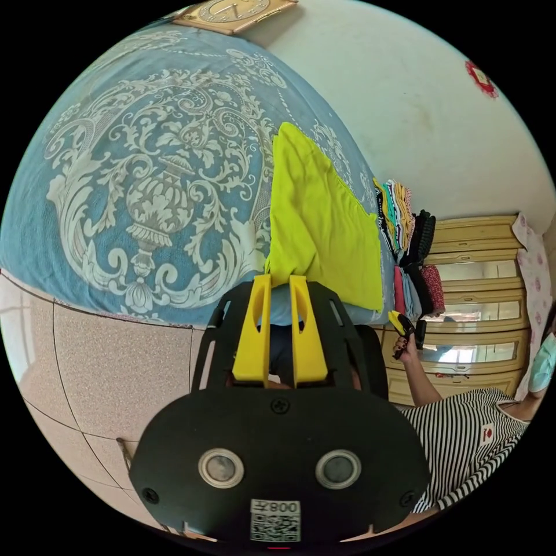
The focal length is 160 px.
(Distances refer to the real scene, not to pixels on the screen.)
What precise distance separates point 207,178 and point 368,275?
723 millimetres

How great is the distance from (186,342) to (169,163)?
0.95 meters

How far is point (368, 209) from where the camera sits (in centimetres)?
87.9

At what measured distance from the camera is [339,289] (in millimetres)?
464

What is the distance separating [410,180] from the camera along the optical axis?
45.21 inches

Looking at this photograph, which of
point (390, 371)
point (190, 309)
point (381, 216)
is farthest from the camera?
point (390, 371)

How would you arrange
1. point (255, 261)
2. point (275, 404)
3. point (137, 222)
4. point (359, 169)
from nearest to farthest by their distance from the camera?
point (275, 404) → point (137, 222) → point (255, 261) → point (359, 169)

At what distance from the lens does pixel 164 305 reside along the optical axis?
184mm

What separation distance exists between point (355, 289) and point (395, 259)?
4.684 feet

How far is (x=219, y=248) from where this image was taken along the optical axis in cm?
22.8

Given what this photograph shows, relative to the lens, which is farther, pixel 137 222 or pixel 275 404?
pixel 137 222

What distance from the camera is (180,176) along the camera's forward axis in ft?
0.60

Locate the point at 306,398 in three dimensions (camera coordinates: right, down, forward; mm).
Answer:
(10, 42, 50)

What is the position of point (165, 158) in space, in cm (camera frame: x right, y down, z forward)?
(-16.9, -18.3, 16.2)

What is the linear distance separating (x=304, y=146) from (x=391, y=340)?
7.889ft

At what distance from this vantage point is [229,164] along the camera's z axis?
24.2 cm

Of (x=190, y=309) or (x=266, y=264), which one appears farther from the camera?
(x=266, y=264)

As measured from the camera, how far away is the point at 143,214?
0.15 m

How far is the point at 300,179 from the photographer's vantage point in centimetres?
33.2

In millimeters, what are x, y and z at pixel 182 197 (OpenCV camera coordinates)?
(-135, -119, 187)

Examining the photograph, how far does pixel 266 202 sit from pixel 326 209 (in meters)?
0.19

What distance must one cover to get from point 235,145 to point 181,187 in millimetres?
162

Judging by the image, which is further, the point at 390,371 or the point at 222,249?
the point at 390,371
